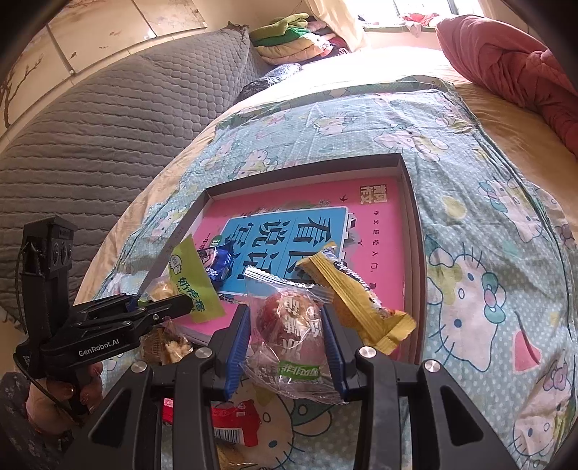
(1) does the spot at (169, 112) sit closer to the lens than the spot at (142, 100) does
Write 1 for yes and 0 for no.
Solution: 0
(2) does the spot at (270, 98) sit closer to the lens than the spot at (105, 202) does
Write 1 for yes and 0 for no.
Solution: 0
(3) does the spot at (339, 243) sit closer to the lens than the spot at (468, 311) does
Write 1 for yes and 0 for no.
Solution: 0
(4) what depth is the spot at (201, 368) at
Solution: 69 millimetres
